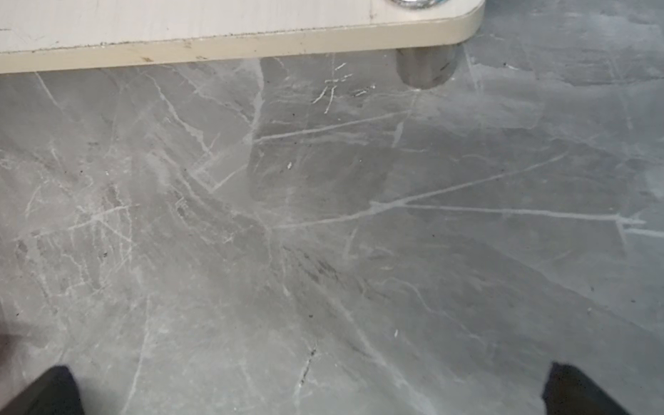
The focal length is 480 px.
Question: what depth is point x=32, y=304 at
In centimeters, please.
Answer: Around 22.7 cm.

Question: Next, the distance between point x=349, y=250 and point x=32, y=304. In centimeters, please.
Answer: Around 15.0 cm.

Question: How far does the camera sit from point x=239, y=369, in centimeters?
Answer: The camera is 20.5 cm from point x=239, y=369.

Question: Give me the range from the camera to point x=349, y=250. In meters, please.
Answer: 0.204 m.

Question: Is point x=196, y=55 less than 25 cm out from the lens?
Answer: Yes

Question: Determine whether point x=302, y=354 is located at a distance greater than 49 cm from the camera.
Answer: No

